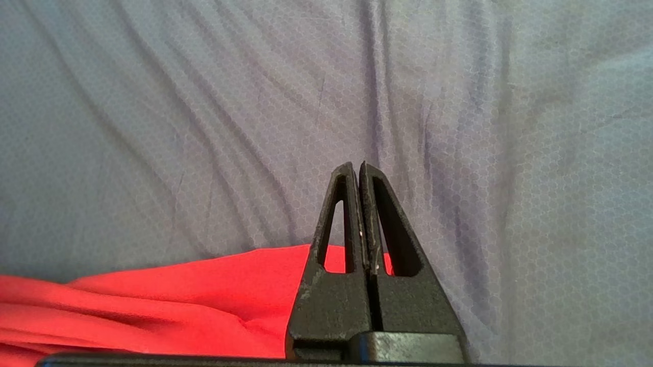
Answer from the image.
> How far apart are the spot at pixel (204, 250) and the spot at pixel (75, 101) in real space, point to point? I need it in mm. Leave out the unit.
217
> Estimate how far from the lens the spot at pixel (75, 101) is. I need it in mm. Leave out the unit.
334
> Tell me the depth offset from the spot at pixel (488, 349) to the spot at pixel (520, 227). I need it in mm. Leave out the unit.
35
